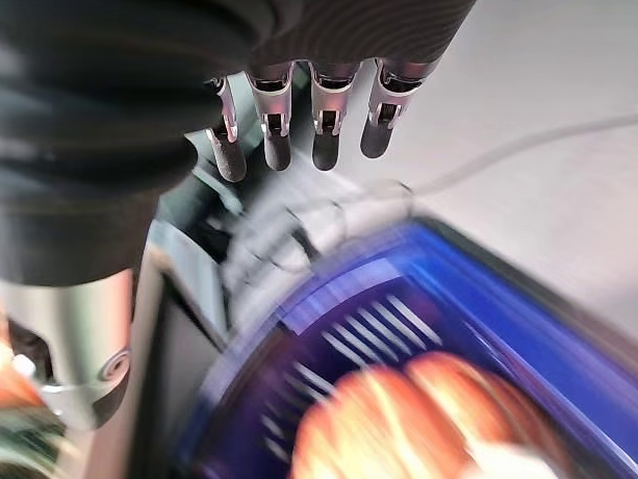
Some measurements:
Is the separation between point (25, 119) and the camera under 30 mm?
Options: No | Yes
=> No
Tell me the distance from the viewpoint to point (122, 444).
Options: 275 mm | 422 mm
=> 275 mm
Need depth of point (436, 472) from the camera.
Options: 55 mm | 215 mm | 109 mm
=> 215 mm
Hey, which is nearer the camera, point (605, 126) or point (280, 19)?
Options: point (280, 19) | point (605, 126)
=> point (280, 19)
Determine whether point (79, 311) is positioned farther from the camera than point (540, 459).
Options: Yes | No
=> No
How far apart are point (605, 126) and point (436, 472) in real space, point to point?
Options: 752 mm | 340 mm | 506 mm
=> 752 mm
